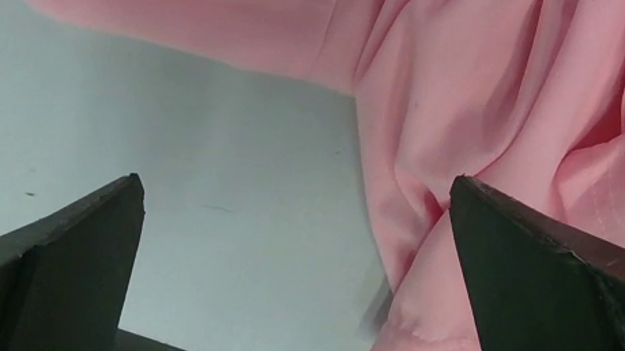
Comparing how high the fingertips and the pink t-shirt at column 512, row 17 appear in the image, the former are lower.
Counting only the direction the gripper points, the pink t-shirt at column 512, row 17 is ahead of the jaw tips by 5.7 cm.
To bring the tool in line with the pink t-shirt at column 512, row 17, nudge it right.
